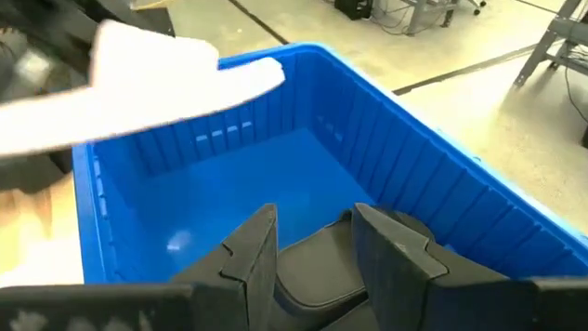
Q1. When you look at this photo, can you tell me which of the two, the surface at (450, 177) or the surface at (543, 238), is positioned farther away from the camera that took it? Use a full sentence.
A1. Out of the surface at (450, 177) and the surface at (543, 238), the one further from the camera is the surface at (450, 177).

Q2. How far is the surface at (437, 25) from me, looking through this camera? Use a full sentence.
A2. The surface at (437, 25) has a depth from the camera of 332.4 cm.

Q3. the surface at (380, 232) or the surface at (536, 254) nearer to camera
Use a full sentence.
A3. Between the surface at (380, 232) and the surface at (536, 254), the one closer to the camera is the surface at (380, 232).

Q4. Nearer to camera: the surface at (439, 274), or the surface at (422, 67)? Use a full sentence.
A4. Measured from the camera, the closer of the surface at (439, 274) and the surface at (422, 67) is the surface at (439, 274).

Q5. Estimate, in the real 3D scene, the distance from the surface at (450, 177) to the surface at (422, 67). Use a full sentence.
A5. The direct distance between the surface at (450, 177) and the surface at (422, 67) works out to 262.5 cm.

Q6. So how far is the surface at (437, 25) from the surface at (543, 238)? Use a full sentence.
A6. The real-world distance between the surface at (437, 25) and the surface at (543, 238) is approximately 365.5 cm.

